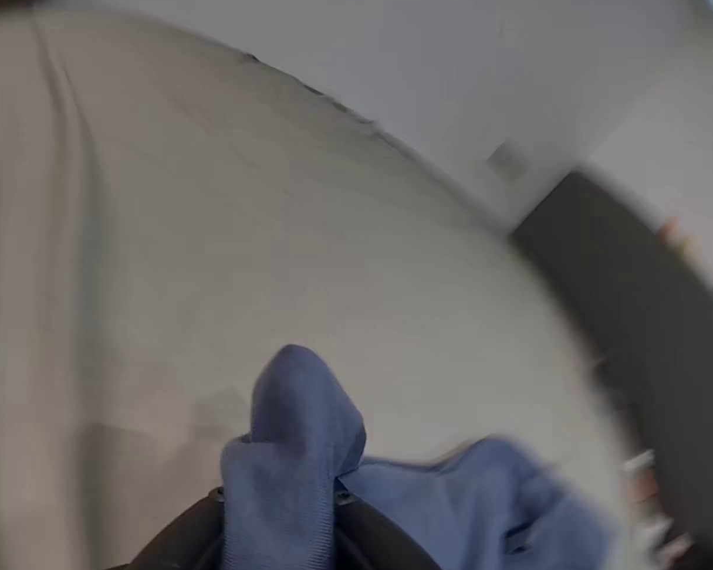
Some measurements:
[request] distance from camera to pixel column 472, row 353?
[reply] 35.6 centimeters.
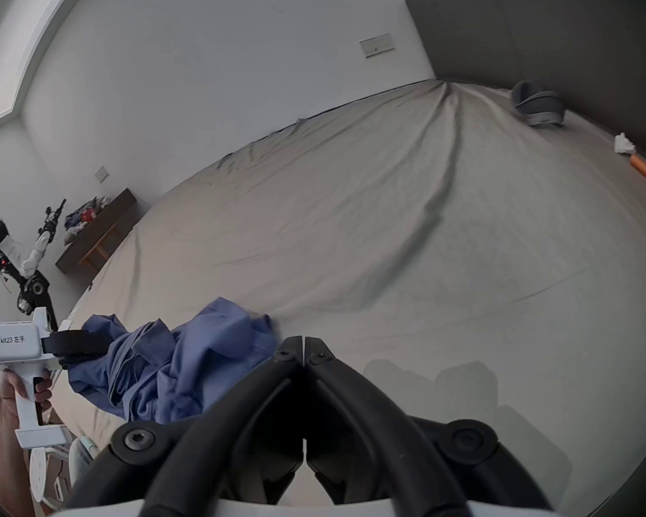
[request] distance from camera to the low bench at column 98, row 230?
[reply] 114.6 centimeters.
